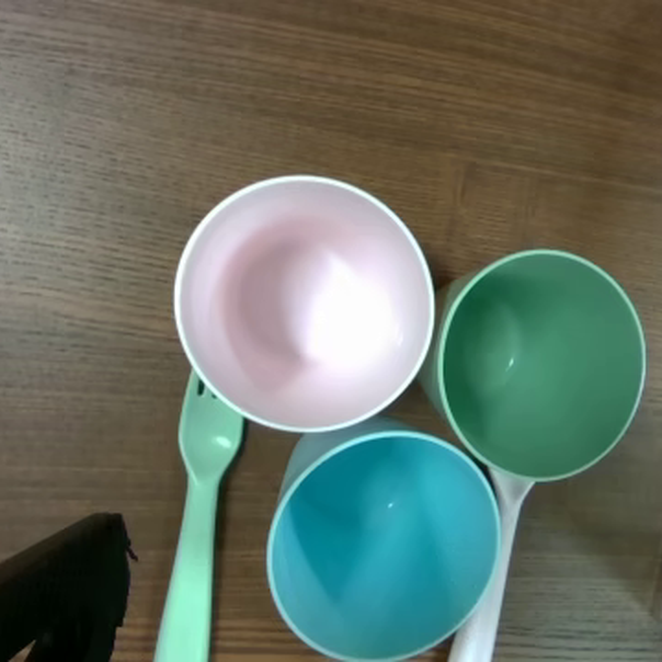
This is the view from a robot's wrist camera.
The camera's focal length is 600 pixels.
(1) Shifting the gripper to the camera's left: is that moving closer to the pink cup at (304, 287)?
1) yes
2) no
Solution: 1
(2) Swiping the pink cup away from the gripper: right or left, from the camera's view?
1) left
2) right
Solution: 1
